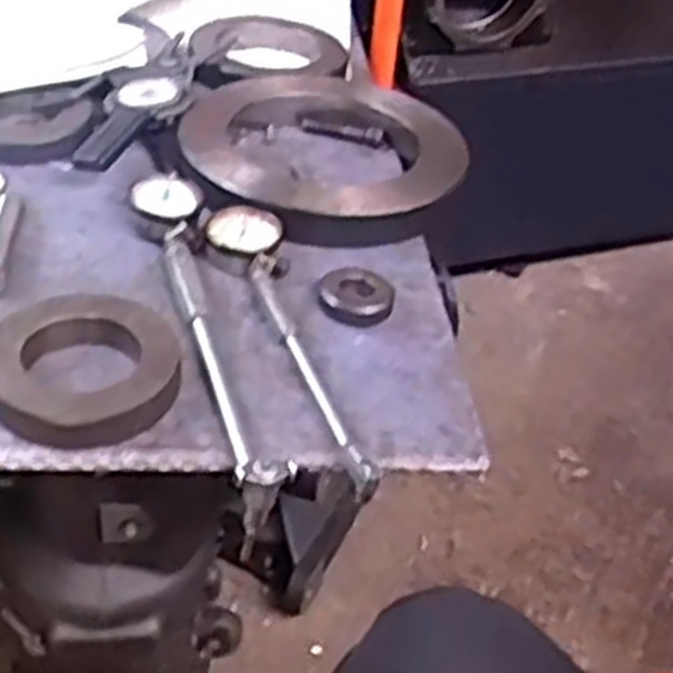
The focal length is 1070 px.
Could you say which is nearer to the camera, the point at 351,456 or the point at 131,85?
the point at 351,456

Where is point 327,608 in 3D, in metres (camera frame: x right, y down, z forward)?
(-0.010, 0.278, 1.122)

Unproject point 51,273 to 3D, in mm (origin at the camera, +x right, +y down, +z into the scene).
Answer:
(-201, -44, 744)

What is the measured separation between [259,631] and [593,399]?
0.600 m

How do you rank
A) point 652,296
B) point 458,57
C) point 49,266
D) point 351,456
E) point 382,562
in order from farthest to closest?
point 652,296 → point 458,57 → point 382,562 → point 49,266 → point 351,456

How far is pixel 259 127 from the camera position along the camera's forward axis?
969 mm

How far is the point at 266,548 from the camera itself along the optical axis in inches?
44.38

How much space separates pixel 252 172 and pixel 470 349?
74.0 cm

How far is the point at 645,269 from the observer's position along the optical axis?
5.524 feet

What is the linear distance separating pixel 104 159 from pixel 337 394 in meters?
0.275

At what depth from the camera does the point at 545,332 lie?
1564mm

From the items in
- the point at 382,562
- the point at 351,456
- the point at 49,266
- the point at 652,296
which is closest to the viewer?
the point at 351,456

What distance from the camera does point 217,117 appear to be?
34.65 inches

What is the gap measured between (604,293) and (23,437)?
118.3 centimetres

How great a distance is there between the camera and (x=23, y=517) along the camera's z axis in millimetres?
748

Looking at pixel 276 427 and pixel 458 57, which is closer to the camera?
pixel 276 427

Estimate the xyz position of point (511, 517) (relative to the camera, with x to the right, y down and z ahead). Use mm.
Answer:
(204, 211, 1288)

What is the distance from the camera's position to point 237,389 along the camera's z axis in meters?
0.672

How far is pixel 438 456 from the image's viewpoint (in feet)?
2.127

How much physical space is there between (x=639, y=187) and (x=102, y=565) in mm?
1248

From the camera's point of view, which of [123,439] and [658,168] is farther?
[658,168]

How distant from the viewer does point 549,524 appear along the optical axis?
1.290 meters

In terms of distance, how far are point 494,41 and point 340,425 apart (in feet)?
3.038
